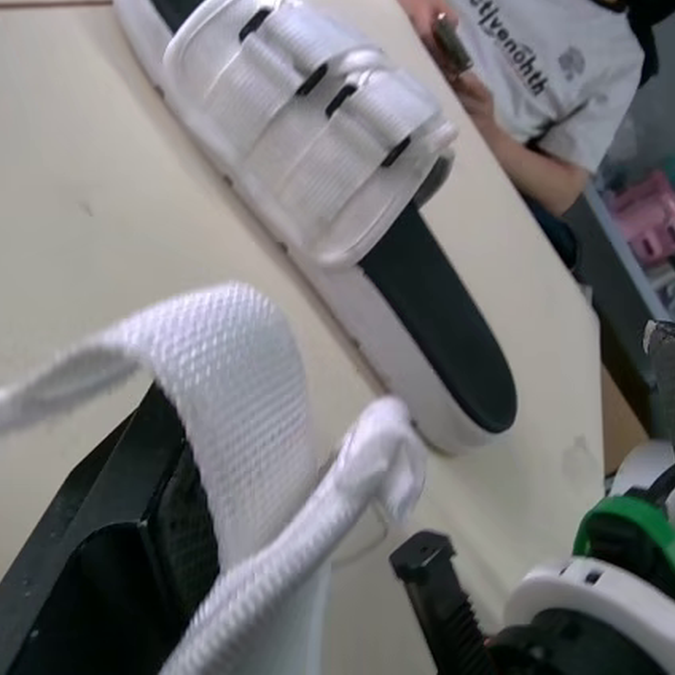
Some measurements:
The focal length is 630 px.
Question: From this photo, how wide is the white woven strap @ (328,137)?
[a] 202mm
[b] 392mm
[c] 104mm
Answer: c

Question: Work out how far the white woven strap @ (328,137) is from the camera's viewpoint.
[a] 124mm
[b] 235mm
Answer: b

